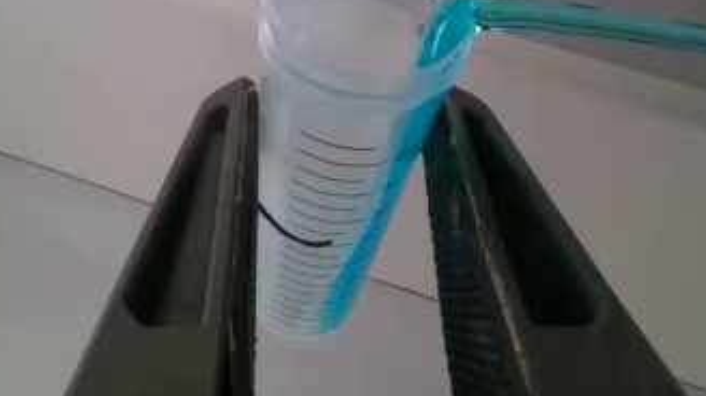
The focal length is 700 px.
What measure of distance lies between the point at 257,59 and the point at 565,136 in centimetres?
38.0

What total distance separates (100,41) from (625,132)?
66.2 centimetres

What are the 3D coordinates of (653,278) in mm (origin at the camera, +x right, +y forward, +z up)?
(383, 960, -101)

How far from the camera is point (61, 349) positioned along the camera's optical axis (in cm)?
103.3

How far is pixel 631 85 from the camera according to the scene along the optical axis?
0.818 metres

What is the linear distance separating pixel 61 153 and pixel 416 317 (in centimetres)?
59.8

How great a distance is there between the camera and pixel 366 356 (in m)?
1.045

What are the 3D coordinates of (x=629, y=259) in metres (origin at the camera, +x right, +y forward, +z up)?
(0.350, 0.948, -0.076)

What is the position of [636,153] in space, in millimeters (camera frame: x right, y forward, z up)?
(323, 842, 53)

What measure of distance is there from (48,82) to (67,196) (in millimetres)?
201

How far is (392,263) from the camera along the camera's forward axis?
103.0 cm

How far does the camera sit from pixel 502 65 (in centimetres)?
80.3

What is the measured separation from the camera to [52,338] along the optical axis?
1.035 meters

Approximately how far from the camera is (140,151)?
100.5 centimetres

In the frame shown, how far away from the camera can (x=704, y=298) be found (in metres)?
0.959

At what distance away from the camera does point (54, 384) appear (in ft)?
3.363

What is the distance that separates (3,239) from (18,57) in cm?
30.5

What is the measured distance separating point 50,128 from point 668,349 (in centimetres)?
94.5
